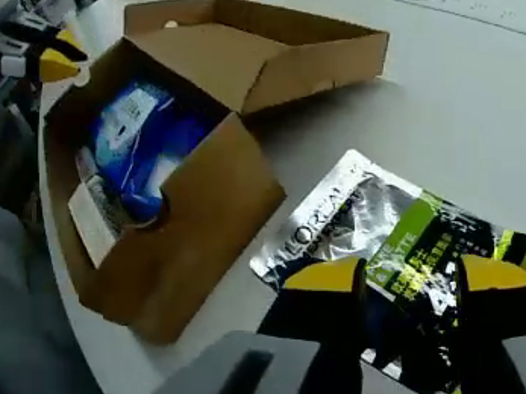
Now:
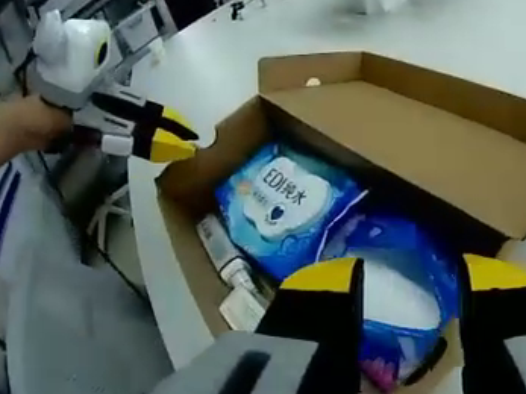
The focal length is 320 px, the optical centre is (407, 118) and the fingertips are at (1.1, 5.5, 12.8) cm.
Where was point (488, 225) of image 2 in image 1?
[226, 106]
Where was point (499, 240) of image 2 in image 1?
[225, 115]
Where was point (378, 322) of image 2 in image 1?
[148, 195]
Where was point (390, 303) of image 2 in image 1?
[158, 180]
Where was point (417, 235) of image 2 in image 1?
[192, 128]
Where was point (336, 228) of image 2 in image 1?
[148, 130]
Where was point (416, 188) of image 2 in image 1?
[199, 90]
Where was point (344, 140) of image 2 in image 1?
[169, 63]
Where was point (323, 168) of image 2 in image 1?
[157, 91]
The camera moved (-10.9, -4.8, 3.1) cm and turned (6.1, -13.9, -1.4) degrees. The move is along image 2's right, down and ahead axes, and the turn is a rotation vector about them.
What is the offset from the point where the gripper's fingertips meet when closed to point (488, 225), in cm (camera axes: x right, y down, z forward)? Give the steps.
Same point in image 1: (226, 106)
Lens distortion: too large to triangulate
Depth ≈ 15.7 cm
Right of the camera ≈ 4.3 cm
Down from the camera ≈ 5.6 cm
Offset = (right, down, depth) - fingertips = (4.3, 5.6, 15.7) - (1.1, 5.5, 12.8) = (3.2, 0.1, 2.9) cm
If I closed now, would that point be between the fingertips? no
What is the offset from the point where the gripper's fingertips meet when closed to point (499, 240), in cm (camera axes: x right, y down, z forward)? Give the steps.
Same point in image 1: (225, 115)
Lens distortion: too large to triangulate
Depth ≈ 15.4 cm
Right of the camera ≈ 4.8 cm
Down from the camera ≈ 6.4 cm
Offset = (right, down, depth) - fingertips = (4.8, 6.4, 15.4) - (1.1, 5.5, 12.8) = (3.7, 0.9, 2.6) cm
If I closed now, would that point be between the fingertips? no
